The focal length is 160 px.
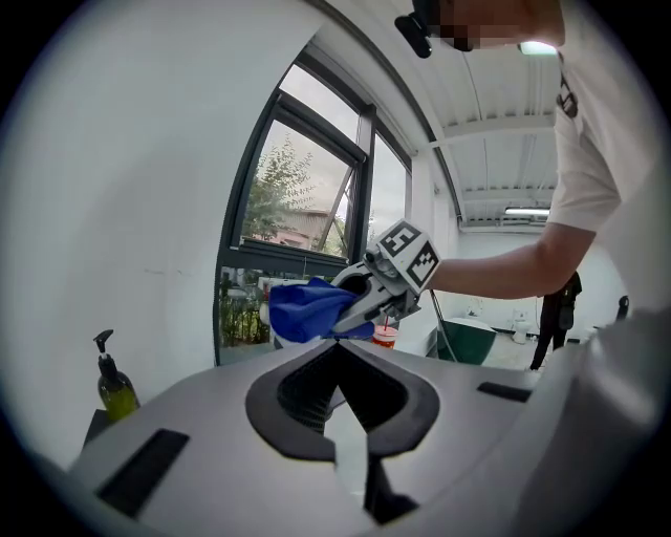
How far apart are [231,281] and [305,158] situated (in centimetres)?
87.7

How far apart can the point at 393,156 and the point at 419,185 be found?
46.3 cm

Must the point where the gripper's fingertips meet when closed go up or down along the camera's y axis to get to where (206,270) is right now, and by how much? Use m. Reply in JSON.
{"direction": "up", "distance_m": 0.040}

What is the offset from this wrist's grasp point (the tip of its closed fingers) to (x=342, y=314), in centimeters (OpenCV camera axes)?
(0.0, 1.5, 10.3)

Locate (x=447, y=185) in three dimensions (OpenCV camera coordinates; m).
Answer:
(1.805, -1.302, 2.121)

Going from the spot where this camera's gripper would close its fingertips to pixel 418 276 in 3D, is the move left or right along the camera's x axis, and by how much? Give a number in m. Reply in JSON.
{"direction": "right", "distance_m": 0.101}

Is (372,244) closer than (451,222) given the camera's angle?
Yes

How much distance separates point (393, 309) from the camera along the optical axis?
0.245 m

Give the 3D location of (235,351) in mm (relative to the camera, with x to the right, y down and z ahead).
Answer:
(-664, 574, 853)

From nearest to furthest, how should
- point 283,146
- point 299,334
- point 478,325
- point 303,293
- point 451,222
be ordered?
1. point 299,334
2. point 303,293
3. point 283,146
4. point 478,325
5. point 451,222

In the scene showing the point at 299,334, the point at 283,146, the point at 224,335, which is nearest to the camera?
the point at 299,334

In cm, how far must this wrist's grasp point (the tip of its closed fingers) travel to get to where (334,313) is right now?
9.2

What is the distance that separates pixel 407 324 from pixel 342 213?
4.197ft

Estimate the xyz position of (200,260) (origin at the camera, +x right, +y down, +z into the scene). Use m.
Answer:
(-0.311, -0.009, 0.296)

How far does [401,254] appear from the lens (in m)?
0.197

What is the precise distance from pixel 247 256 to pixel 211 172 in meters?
0.354

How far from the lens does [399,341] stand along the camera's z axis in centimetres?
144.9

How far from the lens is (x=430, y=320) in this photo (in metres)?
2.070

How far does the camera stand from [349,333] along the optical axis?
0.221 meters

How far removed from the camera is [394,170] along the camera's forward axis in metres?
1.601

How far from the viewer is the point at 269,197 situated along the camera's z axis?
68.7 cm

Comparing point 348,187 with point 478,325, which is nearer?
point 348,187

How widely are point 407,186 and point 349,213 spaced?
1.324 meters

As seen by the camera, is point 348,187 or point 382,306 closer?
point 382,306

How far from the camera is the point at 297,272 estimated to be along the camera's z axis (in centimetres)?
73.4

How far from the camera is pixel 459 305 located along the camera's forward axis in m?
3.261

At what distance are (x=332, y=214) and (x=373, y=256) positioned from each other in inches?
30.53
